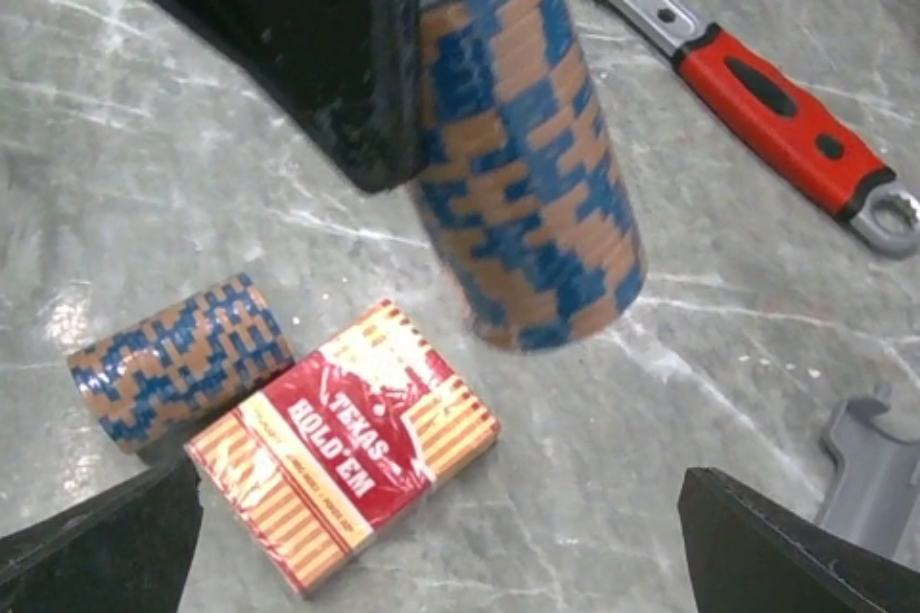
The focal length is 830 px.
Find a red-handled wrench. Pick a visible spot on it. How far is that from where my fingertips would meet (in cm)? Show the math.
Where the fingertips would meet: at (435, 487), depth ~ 14.9 cm
Red-handled wrench: at (777, 117), depth ~ 36.1 cm
Ahead = object depth - fingertip depth = 36.1 - 14.9 = 21.2 cm
Right of the fingertips ~ 14.1 cm
Down from the fingertips ~ -13.4 cm
Straight-line distance = sqrt(ahead**2 + right**2 + down**2) = sqrt(21.2**2 + 14.1**2 + (-13.4)**2) = 28.8 cm
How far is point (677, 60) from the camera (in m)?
0.378
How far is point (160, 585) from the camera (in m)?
0.133
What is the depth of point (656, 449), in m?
0.321
